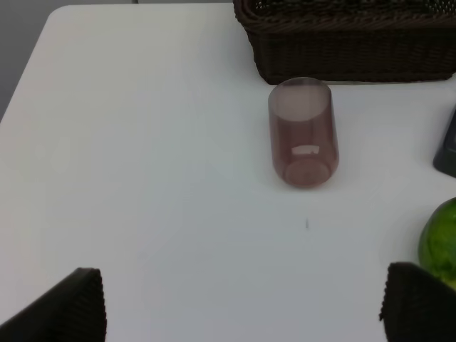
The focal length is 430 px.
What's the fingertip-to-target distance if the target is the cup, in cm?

28.7

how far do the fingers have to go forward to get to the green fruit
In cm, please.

18.3

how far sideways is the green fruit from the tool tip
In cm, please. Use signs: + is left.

-15.8

